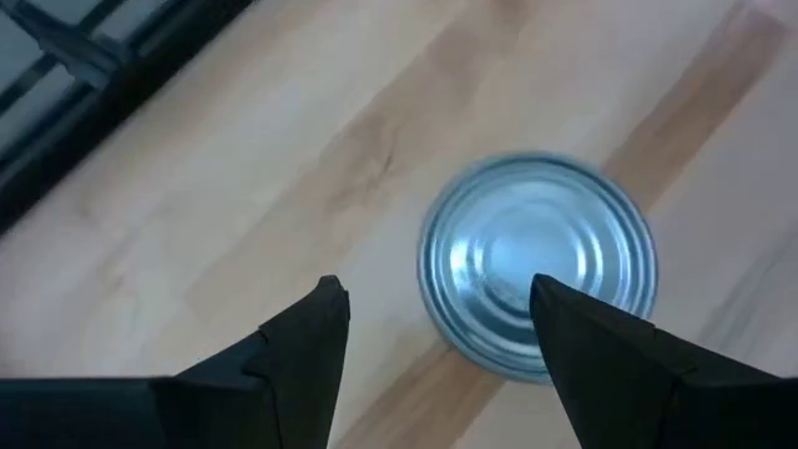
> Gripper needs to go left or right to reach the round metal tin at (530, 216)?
right
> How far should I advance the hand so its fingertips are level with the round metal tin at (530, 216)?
~7 centimeters
